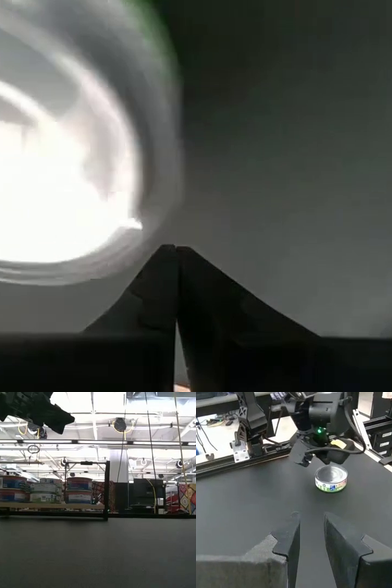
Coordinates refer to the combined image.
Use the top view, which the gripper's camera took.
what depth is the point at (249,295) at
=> 0.076 m.
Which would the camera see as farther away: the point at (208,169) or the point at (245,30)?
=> The point at (208,169).
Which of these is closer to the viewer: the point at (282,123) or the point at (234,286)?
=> The point at (234,286).
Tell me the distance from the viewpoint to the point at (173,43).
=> 0.089 m.
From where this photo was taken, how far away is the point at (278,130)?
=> 0.108 m.
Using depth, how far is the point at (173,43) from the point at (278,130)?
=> 0.039 m.
